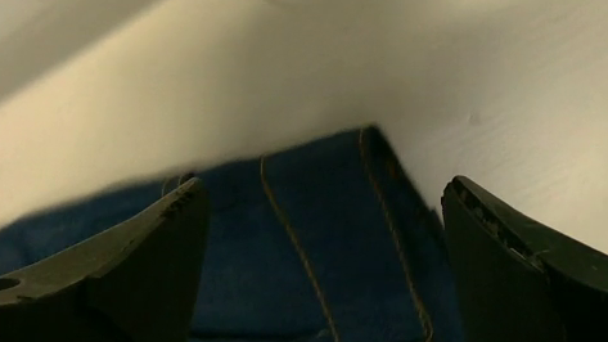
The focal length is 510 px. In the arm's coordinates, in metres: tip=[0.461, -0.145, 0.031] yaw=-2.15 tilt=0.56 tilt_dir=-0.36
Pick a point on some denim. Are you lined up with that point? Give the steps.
Denim: at (327, 313)
Going straight down, the gripper lands at: (338, 139)
Offset right in the image ~ -0.005 m
Offset up in the image ~ -0.078 m
Image right, in the arm's axes = (cos(yaw), sin(yaw)) = (cos(-2.15), sin(-2.15)) = (-0.547, -0.837)
Image up, in the arm's axes = (-sin(yaw), cos(yaw)) = (0.837, -0.547)
Move = offset right * image right + offset up * image up = -0.005 * (-0.547, -0.837) + (-0.078) * (0.837, -0.547) = (-0.063, 0.047) m
Target = tip + move = (0.461, -0.145) + (-0.063, 0.047) = (0.398, -0.098) m
Distance to move = sqrt((-0.063)**2 + 0.047**2) = 0.079 m
Lined up (within 0.02 m)? 0.079 >= 0.02, so no
